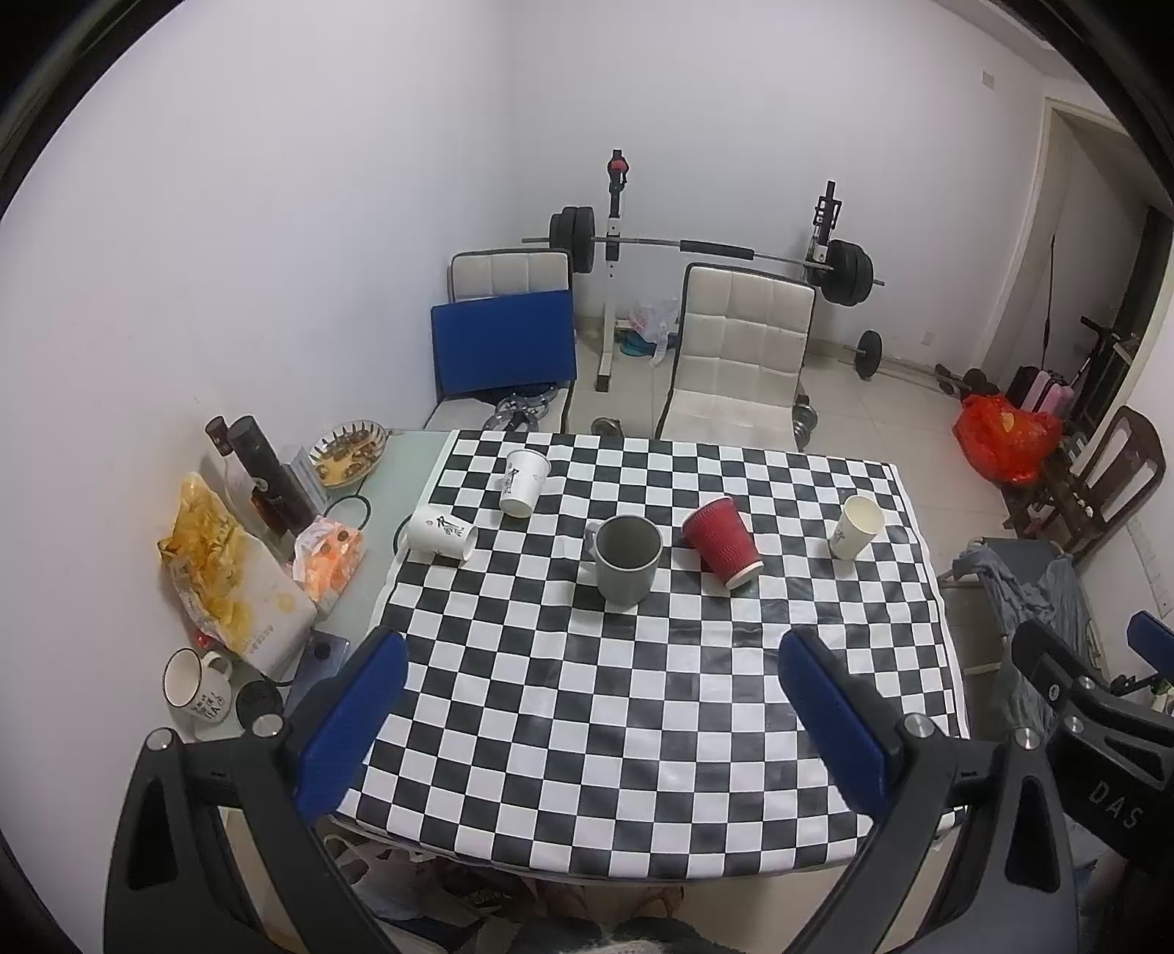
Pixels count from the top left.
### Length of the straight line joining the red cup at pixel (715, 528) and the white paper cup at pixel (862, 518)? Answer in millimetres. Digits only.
236

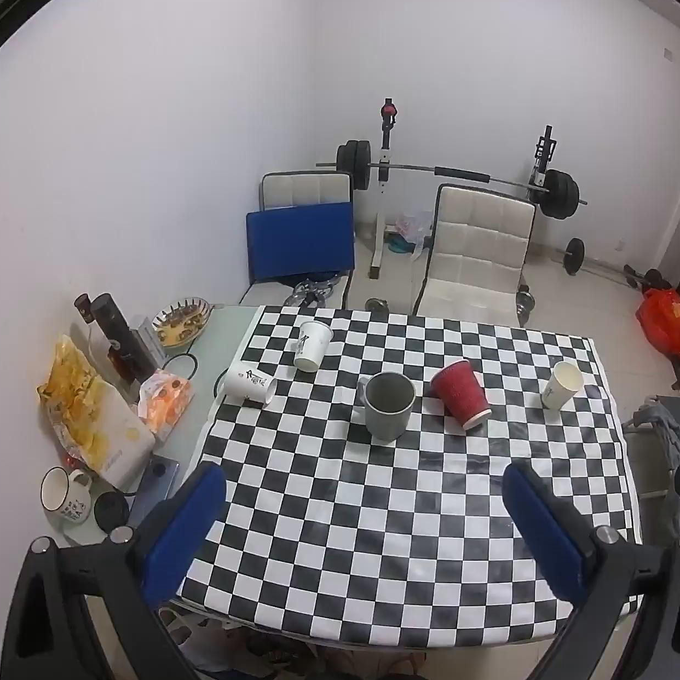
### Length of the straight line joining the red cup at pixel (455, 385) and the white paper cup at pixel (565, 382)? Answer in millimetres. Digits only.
228

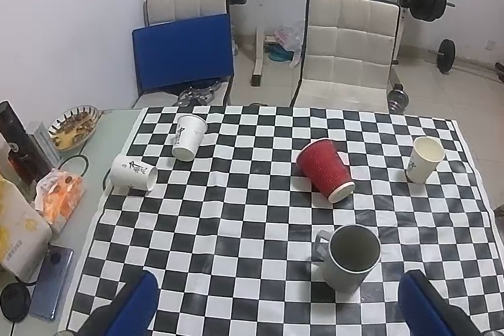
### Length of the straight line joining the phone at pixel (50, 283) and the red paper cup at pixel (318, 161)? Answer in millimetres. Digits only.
599

